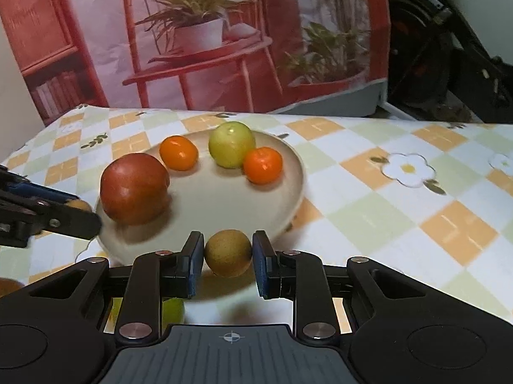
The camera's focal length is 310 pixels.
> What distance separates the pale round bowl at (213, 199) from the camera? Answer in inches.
11.6 in.
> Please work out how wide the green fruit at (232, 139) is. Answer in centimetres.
4.1 cm.
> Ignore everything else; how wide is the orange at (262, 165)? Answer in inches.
1.5 in.
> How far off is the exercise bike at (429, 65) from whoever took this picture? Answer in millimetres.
969 mm.
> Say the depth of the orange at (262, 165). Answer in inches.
11.2 in.
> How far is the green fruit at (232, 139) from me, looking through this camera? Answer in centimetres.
30.6 cm.
